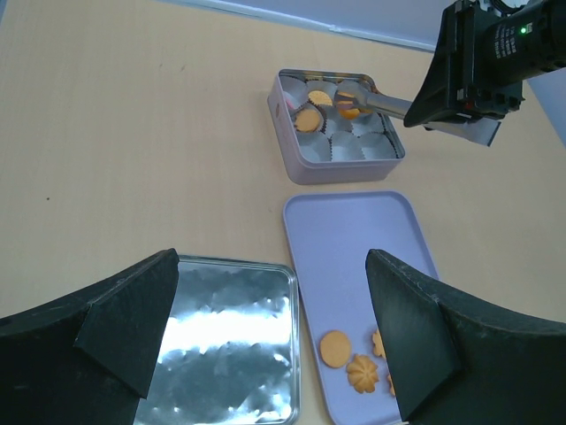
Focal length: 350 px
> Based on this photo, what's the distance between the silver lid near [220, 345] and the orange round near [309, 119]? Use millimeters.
Looks like 353 mm.
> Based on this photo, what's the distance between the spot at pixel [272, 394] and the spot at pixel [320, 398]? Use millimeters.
Looks like 58 mm.
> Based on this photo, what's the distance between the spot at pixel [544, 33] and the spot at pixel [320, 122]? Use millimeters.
Looks like 318 mm.
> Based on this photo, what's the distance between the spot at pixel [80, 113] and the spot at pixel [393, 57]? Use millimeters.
Looks like 614 mm.
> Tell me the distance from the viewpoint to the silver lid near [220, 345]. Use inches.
Roughly 15.3 in from the viewpoint.
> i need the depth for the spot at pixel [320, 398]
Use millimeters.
The depth is 397 mm.
